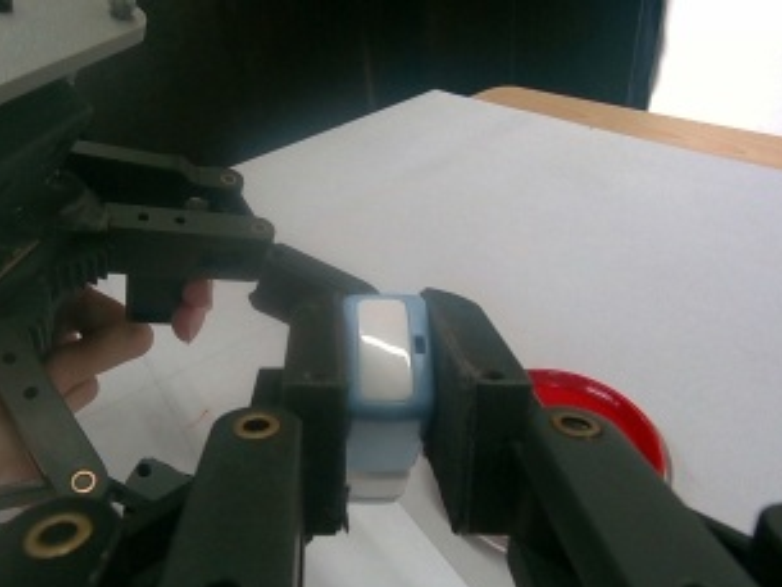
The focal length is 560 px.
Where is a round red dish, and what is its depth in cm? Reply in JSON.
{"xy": [562, 388], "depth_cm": 22.1}
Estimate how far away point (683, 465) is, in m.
0.202
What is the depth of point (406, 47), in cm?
120.7
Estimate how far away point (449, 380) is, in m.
0.080
